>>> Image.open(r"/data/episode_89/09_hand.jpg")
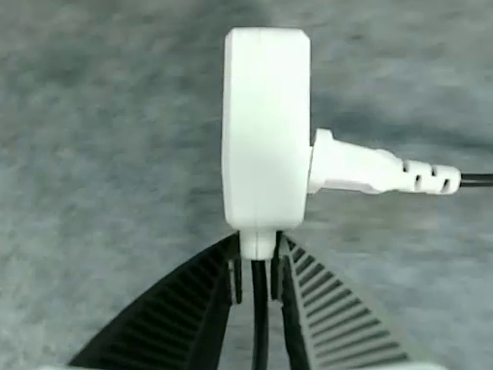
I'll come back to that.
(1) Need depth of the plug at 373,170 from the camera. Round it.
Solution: Close to 11 cm.
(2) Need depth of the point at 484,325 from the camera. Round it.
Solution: Roughly 13 cm from the viewpoint.
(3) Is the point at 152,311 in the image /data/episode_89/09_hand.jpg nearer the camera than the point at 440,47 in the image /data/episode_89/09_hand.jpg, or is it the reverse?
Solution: It looks like the point at 152,311 in the image /data/episode_89/09_hand.jpg is nearer.
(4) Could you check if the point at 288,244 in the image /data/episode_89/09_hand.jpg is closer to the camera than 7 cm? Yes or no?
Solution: no
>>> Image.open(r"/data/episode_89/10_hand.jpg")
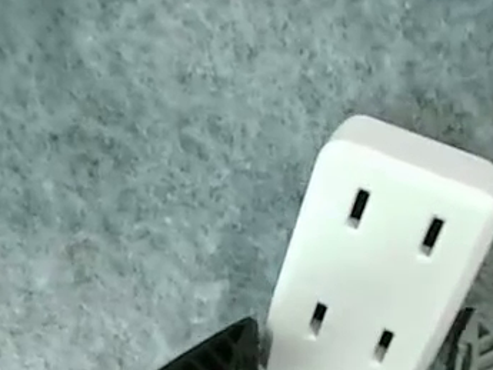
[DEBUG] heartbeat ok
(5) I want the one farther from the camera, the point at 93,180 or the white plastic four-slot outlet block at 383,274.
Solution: The point at 93,180 is further away.
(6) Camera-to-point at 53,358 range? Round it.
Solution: I'd estimate 15 cm.
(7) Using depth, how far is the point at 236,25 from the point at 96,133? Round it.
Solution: roughly 4 cm
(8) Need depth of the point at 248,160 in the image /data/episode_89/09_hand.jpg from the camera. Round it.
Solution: 11 cm, roughly.
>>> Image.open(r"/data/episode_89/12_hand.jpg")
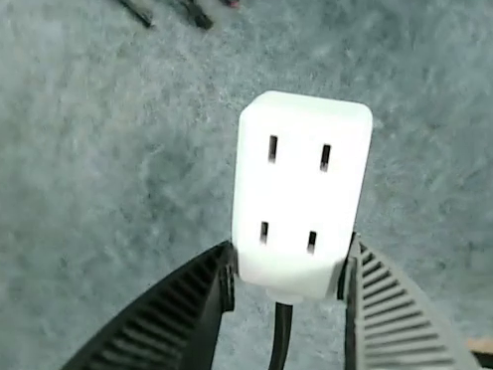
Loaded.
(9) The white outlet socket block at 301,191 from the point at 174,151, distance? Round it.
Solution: About 11 cm apart.
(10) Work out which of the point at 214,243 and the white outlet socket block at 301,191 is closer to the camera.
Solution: It's the white outlet socket block at 301,191.
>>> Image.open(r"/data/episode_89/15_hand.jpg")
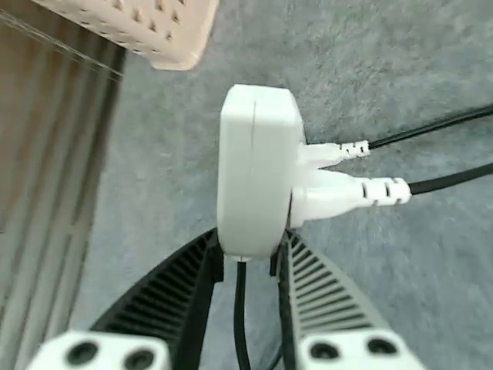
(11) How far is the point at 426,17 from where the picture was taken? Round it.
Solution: Depth: 19 cm.
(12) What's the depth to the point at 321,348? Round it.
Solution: 7 cm from the camera.
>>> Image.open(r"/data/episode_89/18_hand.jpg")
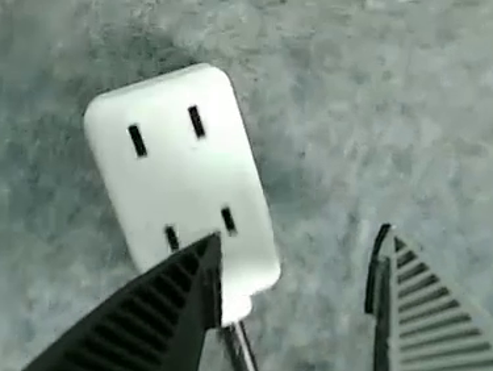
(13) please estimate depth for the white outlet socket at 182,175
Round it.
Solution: It's roughly 13 cm from the lens.
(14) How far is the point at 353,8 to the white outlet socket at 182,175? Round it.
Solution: Around 6 cm, point to point.
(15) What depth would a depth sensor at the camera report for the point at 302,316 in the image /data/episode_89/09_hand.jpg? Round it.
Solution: Close to 9 cm.
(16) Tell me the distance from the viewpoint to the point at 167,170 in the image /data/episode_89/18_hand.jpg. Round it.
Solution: 13 cm.
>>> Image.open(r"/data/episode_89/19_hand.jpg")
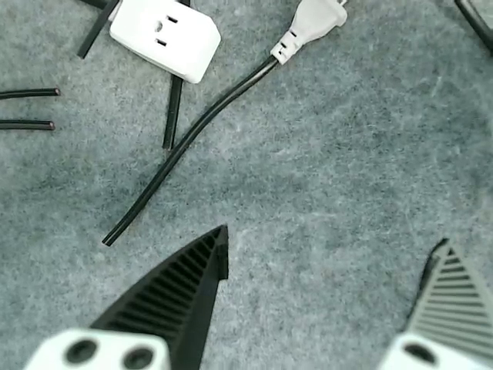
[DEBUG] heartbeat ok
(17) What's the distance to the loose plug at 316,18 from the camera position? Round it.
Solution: 17 cm.
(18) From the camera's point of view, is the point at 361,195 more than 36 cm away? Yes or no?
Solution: no
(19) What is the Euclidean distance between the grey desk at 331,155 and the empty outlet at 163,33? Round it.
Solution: ~10 cm
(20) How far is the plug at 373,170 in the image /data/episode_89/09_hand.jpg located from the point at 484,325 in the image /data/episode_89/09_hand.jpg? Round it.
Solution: Close to 6 cm.
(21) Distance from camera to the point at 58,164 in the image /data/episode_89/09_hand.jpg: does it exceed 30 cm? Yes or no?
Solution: no
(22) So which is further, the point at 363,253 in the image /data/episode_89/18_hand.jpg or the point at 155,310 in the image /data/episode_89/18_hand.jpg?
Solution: The point at 363,253 in the image /data/episode_89/18_hand.jpg, it's more distant.
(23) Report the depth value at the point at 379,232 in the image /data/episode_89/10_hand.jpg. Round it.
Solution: I'd estimate 10 cm.
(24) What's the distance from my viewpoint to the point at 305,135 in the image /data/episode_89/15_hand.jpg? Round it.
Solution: Roughly 22 cm.
